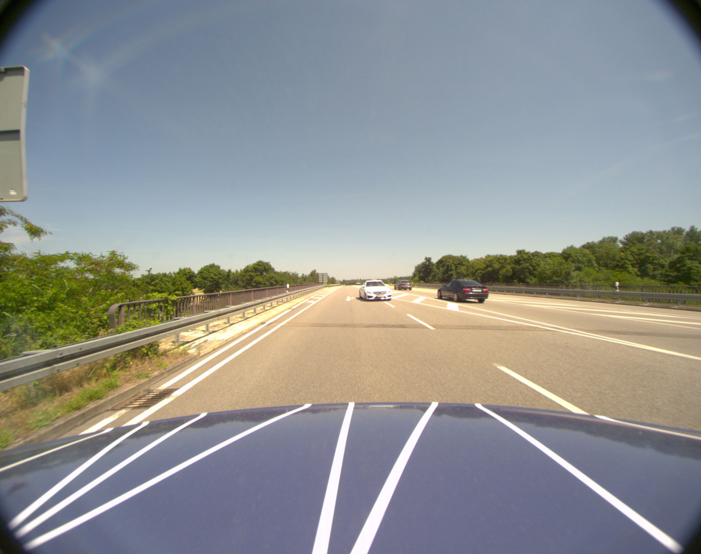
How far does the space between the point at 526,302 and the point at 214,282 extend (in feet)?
218

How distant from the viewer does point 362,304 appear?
15688 millimetres

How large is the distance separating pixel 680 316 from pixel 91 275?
23803mm

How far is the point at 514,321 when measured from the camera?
8.77 metres

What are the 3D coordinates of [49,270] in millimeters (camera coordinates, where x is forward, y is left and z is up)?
(7330, 9008, 281)

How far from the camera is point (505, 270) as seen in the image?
5577 cm

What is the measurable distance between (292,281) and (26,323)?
201ft

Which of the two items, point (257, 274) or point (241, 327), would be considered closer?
point (241, 327)

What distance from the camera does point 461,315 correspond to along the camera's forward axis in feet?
33.6

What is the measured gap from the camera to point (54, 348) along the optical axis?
5683mm

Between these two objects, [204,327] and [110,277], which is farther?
[110,277]

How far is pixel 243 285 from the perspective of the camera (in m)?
74.1

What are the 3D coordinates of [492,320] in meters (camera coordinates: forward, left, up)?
(9.20, -5.27, -1.52)

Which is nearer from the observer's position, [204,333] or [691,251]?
[204,333]

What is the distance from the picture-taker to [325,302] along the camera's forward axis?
1766 centimetres

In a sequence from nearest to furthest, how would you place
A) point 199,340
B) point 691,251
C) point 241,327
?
point 199,340 < point 241,327 < point 691,251

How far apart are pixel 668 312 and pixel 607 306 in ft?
8.43

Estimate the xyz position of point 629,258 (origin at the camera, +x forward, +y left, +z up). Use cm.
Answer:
(5284, -5967, 448)

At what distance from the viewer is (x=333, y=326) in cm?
884

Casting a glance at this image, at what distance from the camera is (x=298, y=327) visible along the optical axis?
879 centimetres

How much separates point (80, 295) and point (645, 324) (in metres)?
19.3

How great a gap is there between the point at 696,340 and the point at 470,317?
5418mm

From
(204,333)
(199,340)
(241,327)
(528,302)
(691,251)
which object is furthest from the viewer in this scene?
(691,251)
